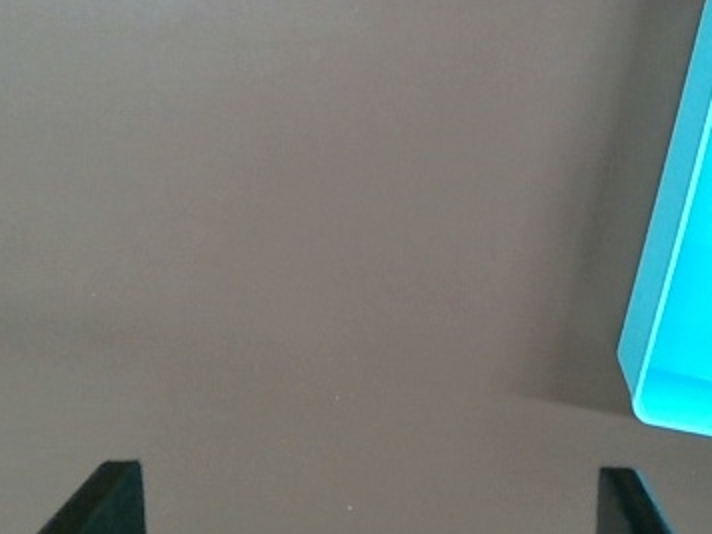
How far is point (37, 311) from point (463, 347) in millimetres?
353

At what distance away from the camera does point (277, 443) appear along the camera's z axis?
66.8 cm

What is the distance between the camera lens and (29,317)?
0.671m

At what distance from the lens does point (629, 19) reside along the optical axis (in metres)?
0.565

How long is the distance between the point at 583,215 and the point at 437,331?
0.492 ft

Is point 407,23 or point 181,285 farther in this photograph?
point 181,285

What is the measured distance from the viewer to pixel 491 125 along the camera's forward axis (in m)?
0.594

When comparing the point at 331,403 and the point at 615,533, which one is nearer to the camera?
the point at 615,533

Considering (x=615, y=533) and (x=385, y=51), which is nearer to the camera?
(x=615, y=533)

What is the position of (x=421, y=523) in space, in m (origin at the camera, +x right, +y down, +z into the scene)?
(0.056, 0.215, 0.668)

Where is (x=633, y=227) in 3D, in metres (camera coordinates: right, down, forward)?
(0.220, -0.032, 0.597)

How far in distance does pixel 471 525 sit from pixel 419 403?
0.116 m

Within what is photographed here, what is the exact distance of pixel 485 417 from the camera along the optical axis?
0.643 m

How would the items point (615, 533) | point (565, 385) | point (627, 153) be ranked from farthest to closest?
point (565, 385)
point (627, 153)
point (615, 533)

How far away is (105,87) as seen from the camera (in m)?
0.624

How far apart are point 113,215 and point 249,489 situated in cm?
25.5

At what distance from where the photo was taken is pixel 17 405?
27.11 inches

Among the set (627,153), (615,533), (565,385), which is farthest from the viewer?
(565,385)

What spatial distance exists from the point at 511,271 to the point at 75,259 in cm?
35.5

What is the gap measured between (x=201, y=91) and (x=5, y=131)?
0.538 feet

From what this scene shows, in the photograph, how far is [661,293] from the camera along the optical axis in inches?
19.54

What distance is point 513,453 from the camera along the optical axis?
0.646 metres

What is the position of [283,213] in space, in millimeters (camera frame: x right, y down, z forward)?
(-57, -44, 628)
